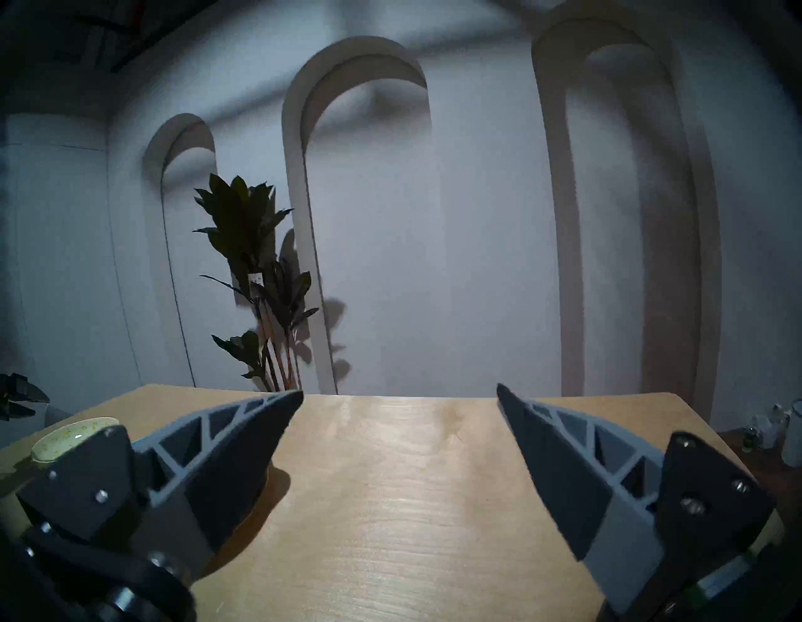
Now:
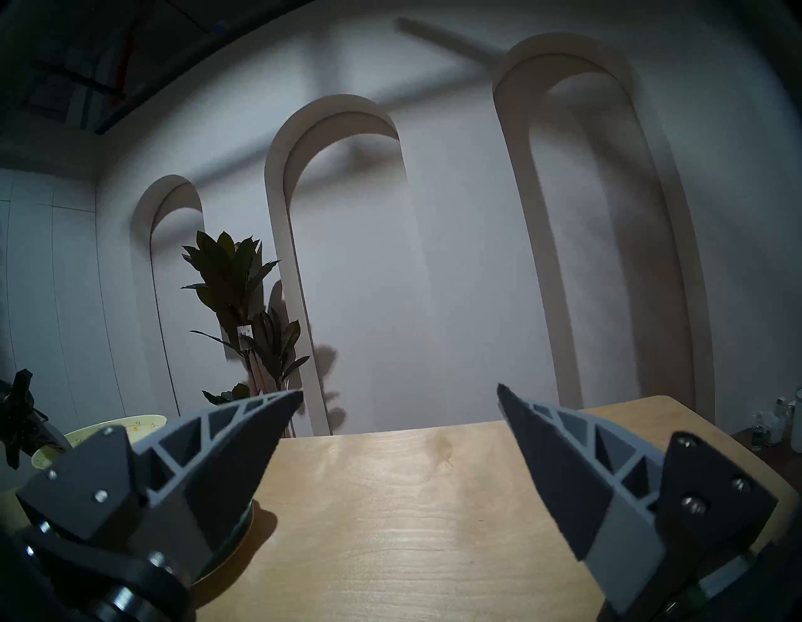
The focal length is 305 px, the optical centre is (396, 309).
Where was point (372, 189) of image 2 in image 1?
[394, 139]
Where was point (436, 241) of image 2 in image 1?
[456, 201]
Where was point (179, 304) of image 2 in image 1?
[190, 246]
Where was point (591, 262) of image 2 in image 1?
[612, 239]
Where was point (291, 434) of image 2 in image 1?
[297, 383]
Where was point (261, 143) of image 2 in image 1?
[279, 84]
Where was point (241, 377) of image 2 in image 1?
[251, 324]
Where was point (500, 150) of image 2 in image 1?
[534, 111]
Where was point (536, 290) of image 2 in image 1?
[553, 262]
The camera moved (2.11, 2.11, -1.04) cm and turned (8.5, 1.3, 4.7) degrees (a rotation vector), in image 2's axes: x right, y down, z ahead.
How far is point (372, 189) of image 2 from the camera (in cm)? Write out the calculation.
Same point in image 1: (394, 139)
Lens distortion: small
Without the rotation = (394, 139) rotated by (-8.5, -1.3, -4.7) degrees = (376, 195)
Disparity in y = 195 − 189 = 6 px, too small to triangulate
Depth by eye ≈ 172.1 cm
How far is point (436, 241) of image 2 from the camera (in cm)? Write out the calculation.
Same point in image 1: (456, 201)
Lens distortion: small
Without the rotation = (456, 201) rotated by (-8.5, -1.3, -4.7) degrees = (440, 246)
Disparity in y = 246 − 241 = 5 px, too small to triangulate
Depth by eye ≈ 146.1 cm
